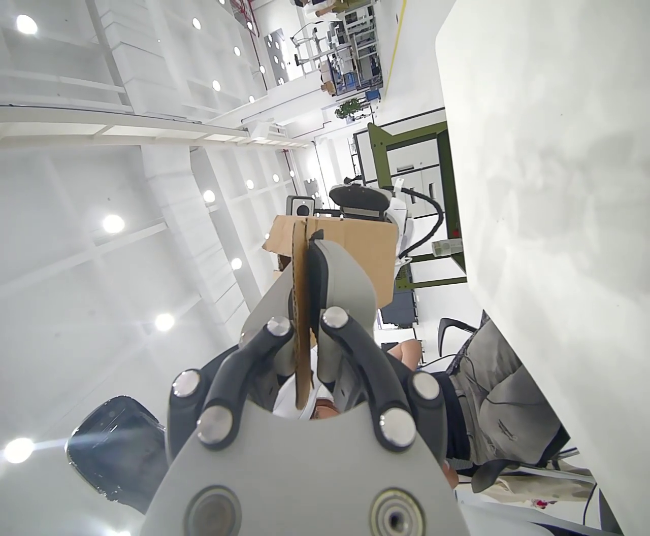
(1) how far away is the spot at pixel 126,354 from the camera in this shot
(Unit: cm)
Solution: Roughly 347.5 centimeters from the viewpoint.
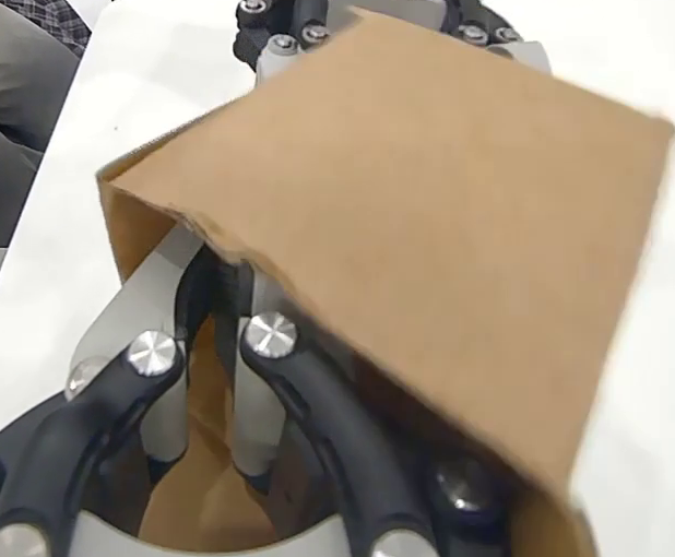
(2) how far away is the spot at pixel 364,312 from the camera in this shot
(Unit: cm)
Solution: Roughly 8.3 centimeters from the viewpoint.
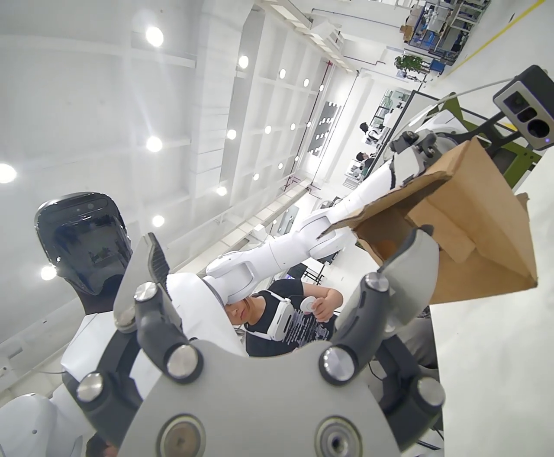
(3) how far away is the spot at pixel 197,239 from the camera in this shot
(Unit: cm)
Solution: Roughly 531.9 centimeters from the viewpoint.
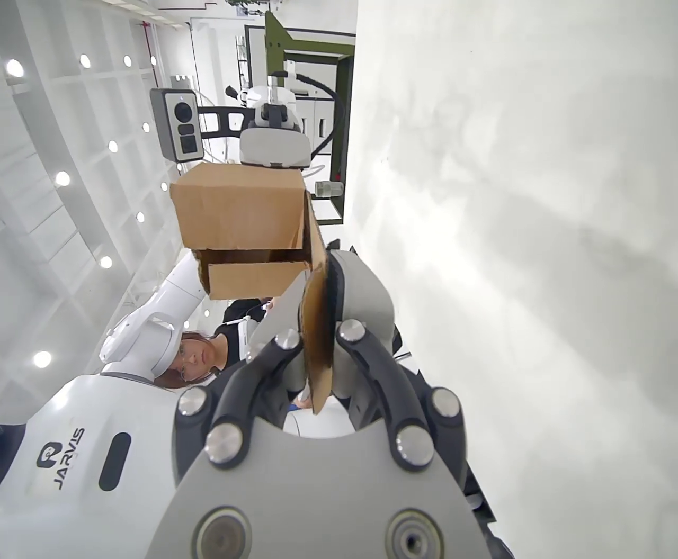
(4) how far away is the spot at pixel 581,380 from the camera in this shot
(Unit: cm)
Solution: Roughly 16.1 centimeters from the viewpoint.
